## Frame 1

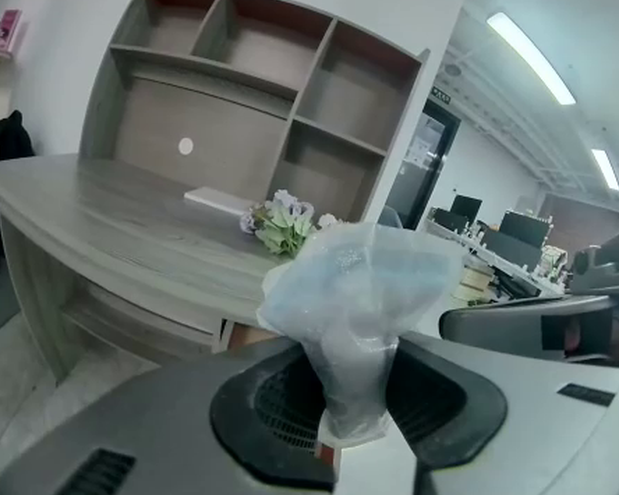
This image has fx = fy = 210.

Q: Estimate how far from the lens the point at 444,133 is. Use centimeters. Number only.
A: 270.4
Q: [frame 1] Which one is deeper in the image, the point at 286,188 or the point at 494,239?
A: point at 494,239
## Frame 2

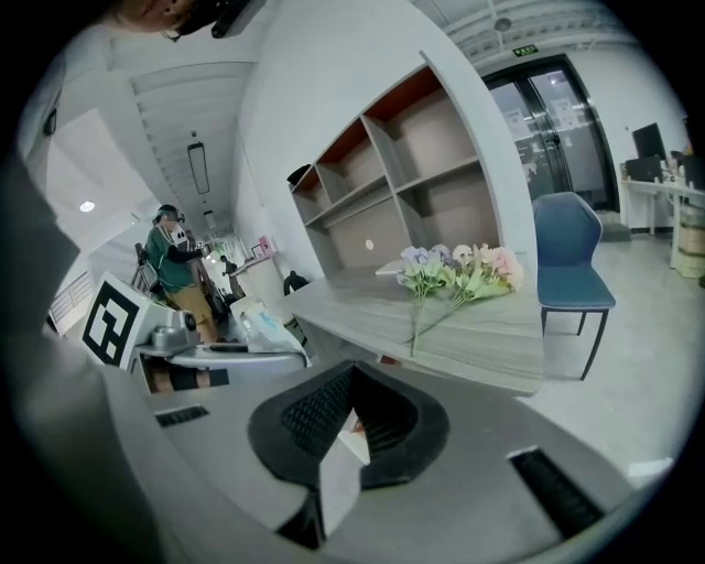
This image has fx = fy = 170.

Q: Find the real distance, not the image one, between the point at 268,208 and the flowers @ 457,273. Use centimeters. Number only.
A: 179.1
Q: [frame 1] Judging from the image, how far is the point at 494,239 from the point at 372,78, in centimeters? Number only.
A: 232.8
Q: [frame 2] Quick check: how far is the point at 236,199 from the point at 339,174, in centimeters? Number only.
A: 311.1
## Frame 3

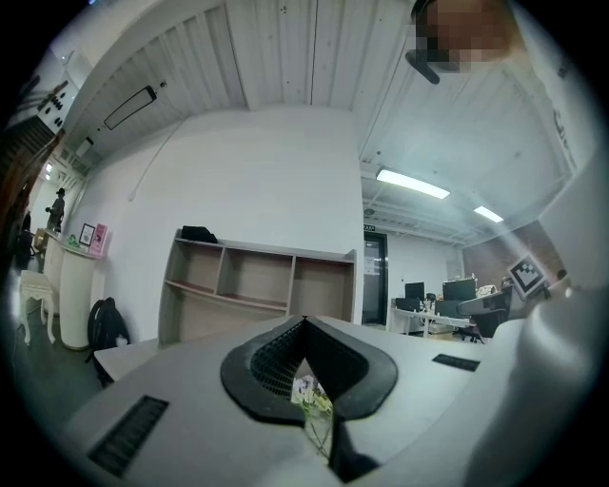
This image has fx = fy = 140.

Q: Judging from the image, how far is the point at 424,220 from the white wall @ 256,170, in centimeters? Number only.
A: 339.4
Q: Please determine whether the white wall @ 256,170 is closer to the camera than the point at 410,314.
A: Yep.
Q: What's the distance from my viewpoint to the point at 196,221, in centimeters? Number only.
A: 73.1
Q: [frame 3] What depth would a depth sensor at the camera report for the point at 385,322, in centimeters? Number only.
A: 284.2
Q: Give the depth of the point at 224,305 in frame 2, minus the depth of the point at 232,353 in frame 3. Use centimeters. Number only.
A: 325.2
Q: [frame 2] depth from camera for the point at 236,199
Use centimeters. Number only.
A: 265.3
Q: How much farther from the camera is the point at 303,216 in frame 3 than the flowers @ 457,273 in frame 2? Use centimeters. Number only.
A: 43.1
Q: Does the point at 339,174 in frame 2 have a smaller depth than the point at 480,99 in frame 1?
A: Yep.
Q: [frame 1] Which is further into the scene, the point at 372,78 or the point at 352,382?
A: point at 372,78
